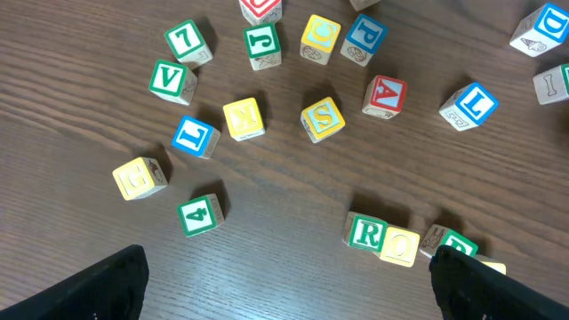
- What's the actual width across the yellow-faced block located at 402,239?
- 2.9 cm
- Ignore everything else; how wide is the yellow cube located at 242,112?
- 3.0 cm
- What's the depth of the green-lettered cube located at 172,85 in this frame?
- 26.2 cm
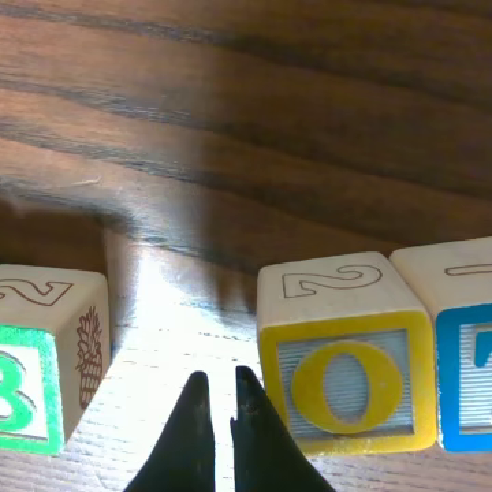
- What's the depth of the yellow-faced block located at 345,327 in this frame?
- 7.6 cm
